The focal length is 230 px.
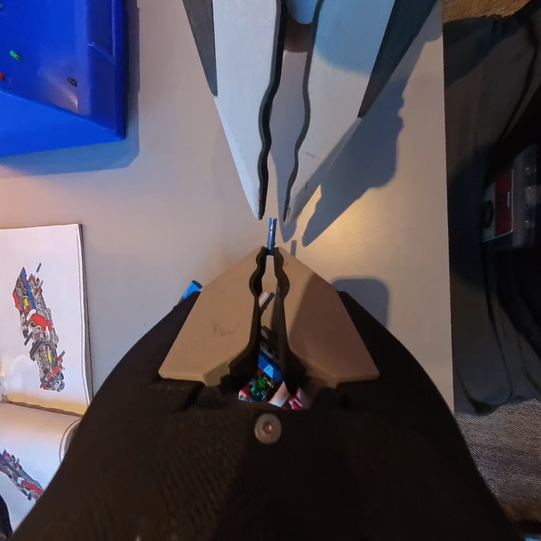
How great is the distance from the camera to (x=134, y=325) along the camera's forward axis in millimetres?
264

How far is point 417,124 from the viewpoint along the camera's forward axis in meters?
0.17

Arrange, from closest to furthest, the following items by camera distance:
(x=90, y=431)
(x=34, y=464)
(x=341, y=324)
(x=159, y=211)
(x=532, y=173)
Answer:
(x=90, y=431)
(x=341, y=324)
(x=532, y=173)
(x=159, y=211)
(x=34, y=464)

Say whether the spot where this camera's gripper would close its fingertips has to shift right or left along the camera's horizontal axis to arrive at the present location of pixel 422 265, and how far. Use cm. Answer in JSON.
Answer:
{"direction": "right", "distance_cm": 11.8}

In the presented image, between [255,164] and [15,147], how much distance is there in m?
0.34

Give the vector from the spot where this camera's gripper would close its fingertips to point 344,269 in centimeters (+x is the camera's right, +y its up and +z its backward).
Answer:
(6.3, -1.4, -4.1)

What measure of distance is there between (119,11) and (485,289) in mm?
468

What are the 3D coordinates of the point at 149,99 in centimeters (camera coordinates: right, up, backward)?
(-12.7, 17.8, -23.7)

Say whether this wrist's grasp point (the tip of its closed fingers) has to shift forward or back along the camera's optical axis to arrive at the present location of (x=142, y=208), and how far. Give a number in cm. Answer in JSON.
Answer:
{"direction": "forward", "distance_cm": 9.7}

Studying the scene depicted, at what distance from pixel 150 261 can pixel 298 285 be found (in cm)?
21.1

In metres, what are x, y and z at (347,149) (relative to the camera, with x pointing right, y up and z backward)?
(0.063, 0.099, -0.185)

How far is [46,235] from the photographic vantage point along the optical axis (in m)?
0.29

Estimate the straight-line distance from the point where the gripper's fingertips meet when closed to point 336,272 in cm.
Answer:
7.3

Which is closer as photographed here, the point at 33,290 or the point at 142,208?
the point at 142,208

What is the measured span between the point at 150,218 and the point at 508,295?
38.1 centimetres

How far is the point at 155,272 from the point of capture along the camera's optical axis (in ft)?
0.82

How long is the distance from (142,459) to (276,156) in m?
0.21

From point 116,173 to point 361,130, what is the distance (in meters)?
0.26

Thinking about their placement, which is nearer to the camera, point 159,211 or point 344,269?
point 344,269

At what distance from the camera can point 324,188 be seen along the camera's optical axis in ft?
0.63

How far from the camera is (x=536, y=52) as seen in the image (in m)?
0.22

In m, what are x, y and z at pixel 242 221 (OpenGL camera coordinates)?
(-0.027, 0.047, -0.217)

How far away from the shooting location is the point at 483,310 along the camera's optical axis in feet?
0.81

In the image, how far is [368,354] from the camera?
7.0cm

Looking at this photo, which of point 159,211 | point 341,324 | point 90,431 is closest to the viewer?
point 90,431

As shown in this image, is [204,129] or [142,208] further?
[142,208]

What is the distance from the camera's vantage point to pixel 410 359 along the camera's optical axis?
69 millimetres
